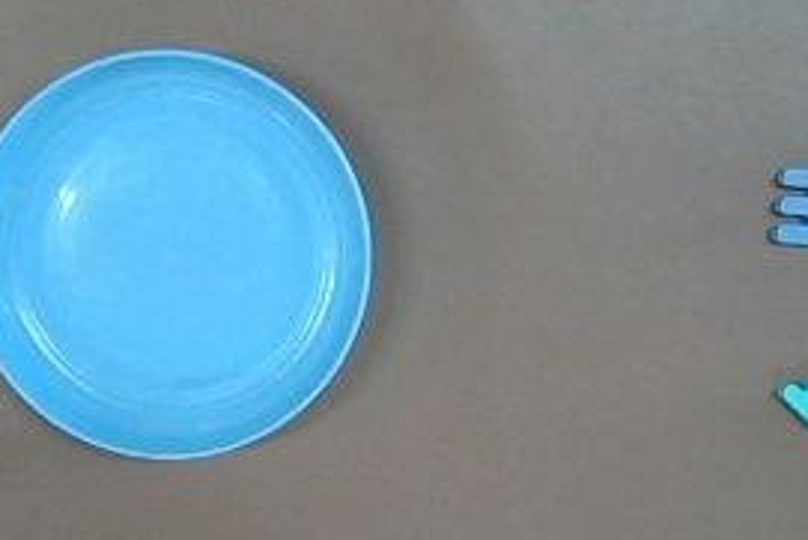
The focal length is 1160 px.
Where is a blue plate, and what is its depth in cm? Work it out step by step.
Position in the image: (165, 222)
Endpoints: (166, 52), (166, 457)
Size in pixels = 457 - 52 = 405 px
True size ≈ 19.7 cm
Depth = focal length * true size / size in pixels = 1160 * 19.7 / 405 = 56.4 cm
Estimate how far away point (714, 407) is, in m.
0.57
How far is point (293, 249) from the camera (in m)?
0.57
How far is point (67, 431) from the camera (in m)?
0.57
